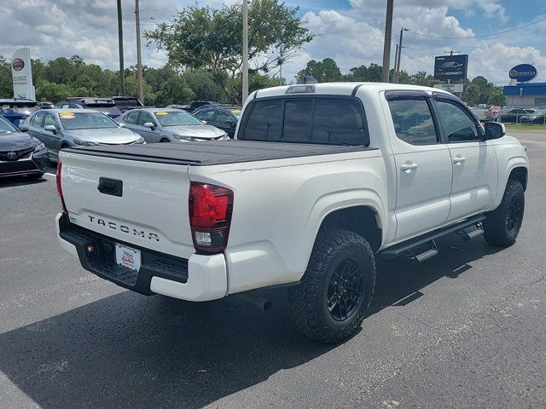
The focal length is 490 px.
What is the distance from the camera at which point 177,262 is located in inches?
120

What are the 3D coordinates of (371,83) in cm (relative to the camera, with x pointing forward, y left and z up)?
(449, -89, 110)

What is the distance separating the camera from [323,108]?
4395 millimetres

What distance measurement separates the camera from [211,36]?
34.0 m

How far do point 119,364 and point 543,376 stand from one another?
279cm

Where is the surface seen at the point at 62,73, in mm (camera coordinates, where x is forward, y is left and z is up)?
(55031, 23414, 14580)

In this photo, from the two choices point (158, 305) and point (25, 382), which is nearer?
point (25, 382)

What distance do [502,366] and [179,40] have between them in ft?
115

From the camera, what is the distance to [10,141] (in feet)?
33.2

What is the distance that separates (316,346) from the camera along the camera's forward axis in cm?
359

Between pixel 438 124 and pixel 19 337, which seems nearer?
pixel 19 337

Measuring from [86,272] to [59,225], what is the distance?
4.49 ft

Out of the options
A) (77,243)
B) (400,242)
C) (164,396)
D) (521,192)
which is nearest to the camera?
(164,396)

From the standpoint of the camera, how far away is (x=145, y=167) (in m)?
3.04

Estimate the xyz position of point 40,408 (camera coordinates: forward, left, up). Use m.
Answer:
(2.87, 1.35, -1.19)

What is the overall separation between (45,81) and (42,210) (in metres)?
49.2

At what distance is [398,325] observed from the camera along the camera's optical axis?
3928 millimetres

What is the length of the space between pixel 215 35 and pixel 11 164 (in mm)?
26336

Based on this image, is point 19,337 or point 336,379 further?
point 19,337

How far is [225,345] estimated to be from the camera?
3625mm

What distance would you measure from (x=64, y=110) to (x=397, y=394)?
1182 centimetres

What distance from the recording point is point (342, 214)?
12.5ft

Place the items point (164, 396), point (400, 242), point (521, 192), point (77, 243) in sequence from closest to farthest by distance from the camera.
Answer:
point (164, 396) → point (77, 243) → point (400, 242) → point (521, 192)
